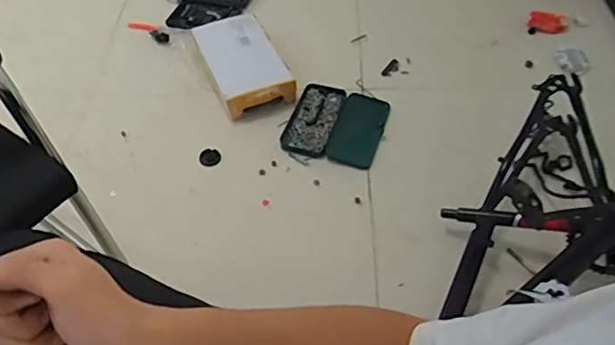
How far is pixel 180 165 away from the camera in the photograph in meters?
1.416

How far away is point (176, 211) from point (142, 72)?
1.803 feet

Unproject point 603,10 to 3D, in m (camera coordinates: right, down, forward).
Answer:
(0.904, -0.498, 1.789)

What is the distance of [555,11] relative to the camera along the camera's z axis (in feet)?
6.078

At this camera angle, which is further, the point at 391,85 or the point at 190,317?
the point at 391,85

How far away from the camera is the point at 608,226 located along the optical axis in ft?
3.881

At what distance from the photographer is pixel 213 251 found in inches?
52.73

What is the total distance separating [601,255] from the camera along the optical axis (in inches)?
47.13

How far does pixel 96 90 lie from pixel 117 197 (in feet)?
1.417

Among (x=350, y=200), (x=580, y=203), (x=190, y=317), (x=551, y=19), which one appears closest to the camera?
(x=190, y=317)

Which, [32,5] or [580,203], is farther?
[32,5]

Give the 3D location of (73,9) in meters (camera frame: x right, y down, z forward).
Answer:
(-0.792, -0.553, 1.886)

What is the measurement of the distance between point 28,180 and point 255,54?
89.2 cm

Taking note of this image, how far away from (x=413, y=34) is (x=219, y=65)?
59.8 centimetres

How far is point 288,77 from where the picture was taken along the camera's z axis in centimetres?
158.4

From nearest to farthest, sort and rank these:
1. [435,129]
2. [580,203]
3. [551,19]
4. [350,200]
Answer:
[580,203] < [350,200] < [435,129] < [551,19]

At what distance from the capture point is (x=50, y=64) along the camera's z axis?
1.693 metres

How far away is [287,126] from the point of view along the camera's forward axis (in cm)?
153.0

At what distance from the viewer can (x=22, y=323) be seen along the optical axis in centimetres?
34.2

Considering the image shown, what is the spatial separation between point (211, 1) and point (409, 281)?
117.0 centimetres

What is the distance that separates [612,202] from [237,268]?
0.800 metres

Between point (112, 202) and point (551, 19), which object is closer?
point (112, 202)

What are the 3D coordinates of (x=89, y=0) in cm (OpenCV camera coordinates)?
(-74.9, -59.2, 191.6)
